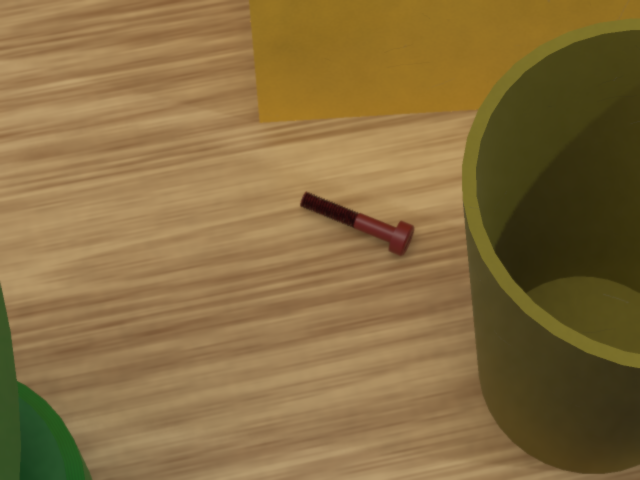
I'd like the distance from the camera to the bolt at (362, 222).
0.428m
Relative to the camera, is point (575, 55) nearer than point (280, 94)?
Yes
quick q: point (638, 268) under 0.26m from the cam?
No
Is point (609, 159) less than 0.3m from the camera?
No
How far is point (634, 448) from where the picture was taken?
0.373m
